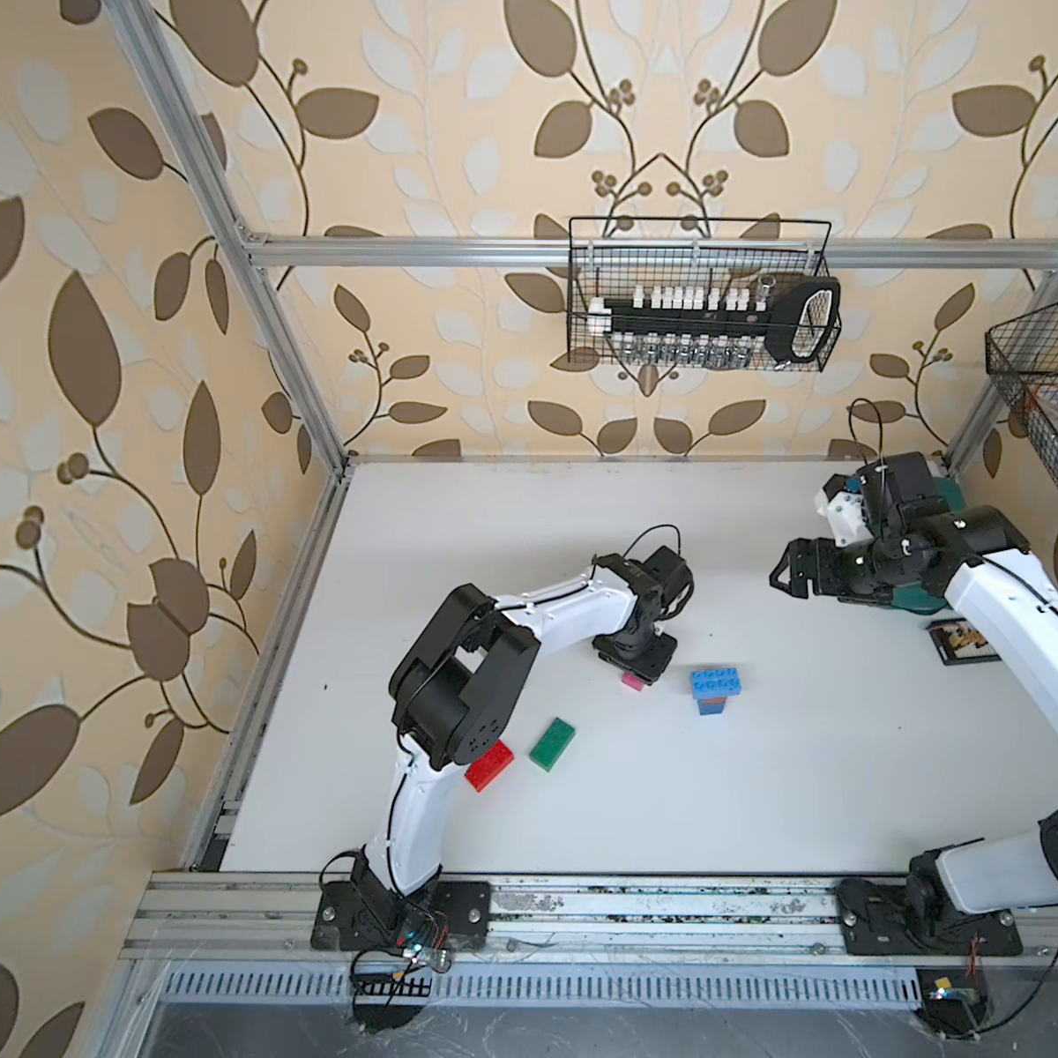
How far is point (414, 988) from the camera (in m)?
0.742
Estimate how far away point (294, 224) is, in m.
0.923
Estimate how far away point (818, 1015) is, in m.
0.701
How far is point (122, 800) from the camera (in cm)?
74.4
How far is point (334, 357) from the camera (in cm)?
109.5
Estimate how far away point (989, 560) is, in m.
0.533
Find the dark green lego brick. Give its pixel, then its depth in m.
(555, 737), 0.878 m
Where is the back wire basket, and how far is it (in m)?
(608, 257), 0.926 m
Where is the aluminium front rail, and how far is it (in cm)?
(166, 920), 76.5 cm
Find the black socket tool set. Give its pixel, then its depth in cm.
(779, 319), 84.8 cm
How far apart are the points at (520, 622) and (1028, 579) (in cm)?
41.5
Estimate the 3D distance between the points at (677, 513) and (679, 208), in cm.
43.0
